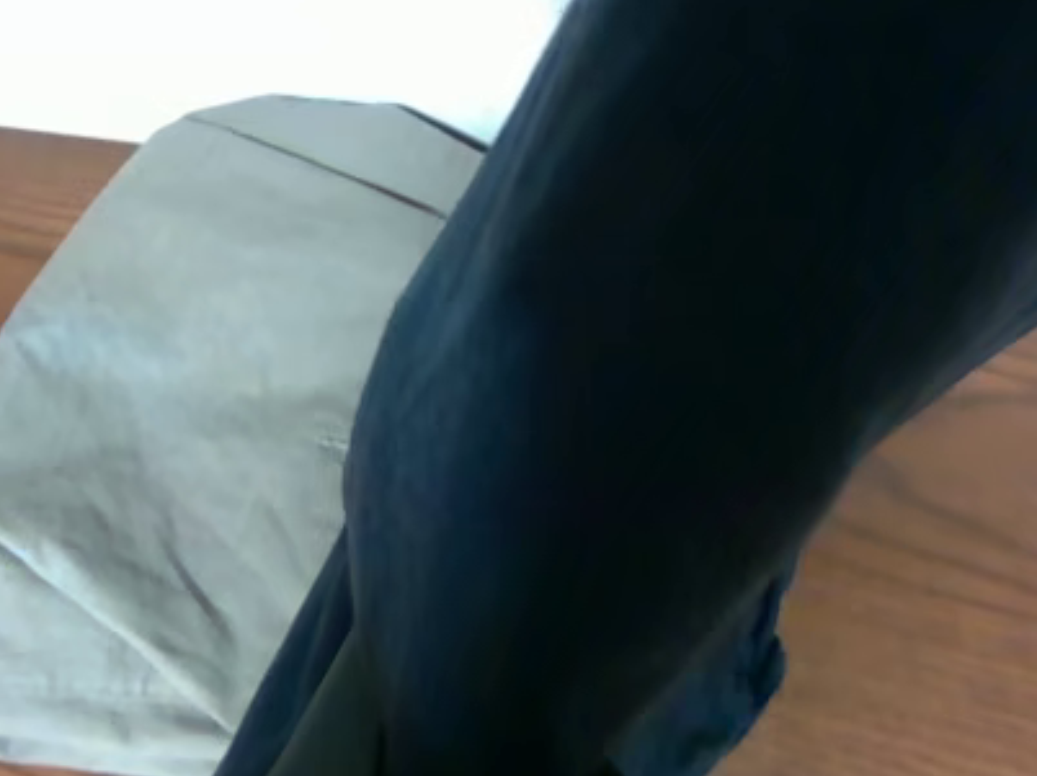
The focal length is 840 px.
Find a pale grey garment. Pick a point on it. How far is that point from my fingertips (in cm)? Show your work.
Where the fingertips would meet: at (435, 651), depth ≈ 9.5 cm
Pale grey garment: at (119, 524), depth ≈ 30.5 cm
Forward = object depth - fingertip depth = 30.5 - 9.5 = 21.0 cm
Right of the fingertips ≈ -11.7 cm
Down from the fingertips ≈ 2.8 cm
Distance = √(forward² + right² + down²) = √(21.0² + (-11.7)² + 2.8²) = 24.2 cm
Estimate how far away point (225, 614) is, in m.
0.301
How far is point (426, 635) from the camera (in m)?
0.072
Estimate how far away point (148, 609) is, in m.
0.296
